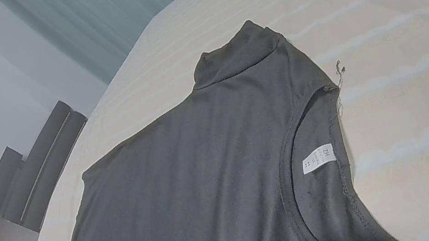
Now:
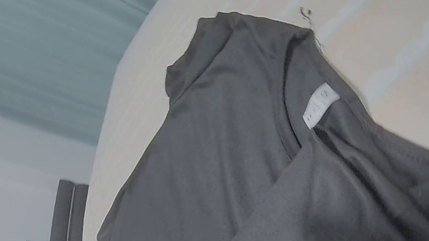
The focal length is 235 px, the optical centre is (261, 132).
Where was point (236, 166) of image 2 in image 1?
[235, 173]
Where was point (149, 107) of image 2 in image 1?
[173, 78]
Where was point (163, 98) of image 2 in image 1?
[189, 78]
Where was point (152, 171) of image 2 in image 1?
[157, 141]
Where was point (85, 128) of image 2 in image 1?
[101, 63]
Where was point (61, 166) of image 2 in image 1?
[64, 89]
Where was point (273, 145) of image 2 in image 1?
[271, 171]
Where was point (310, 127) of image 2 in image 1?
[305, 172]
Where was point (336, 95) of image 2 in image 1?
[333, 157]
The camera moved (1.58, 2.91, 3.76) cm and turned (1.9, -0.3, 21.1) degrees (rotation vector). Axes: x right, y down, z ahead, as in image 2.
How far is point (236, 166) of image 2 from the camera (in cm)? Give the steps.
In image 1: (235, 173)
Lens distortion: small
With the camera's turn undone = (235, 173) rotated by (-1.9, 0.3, -21.1) degrees = (254, 187)
Shift in y = 187 - 166 = 21 px
Pixels from centre = 187 - 132 = 55 px
Depth = (focal length * move down - pixels from centre * move ahead) / shift = (235 * 2.91 - 55 * 3.76) / 21 = (683.85 - 206.8) / 21 = 477.05 / 21 = 22.7 cm
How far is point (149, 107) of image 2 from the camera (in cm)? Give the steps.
In image 1: (173, 78)
Lens distortion: too large to triangulate
Depth: about 49.3 cm
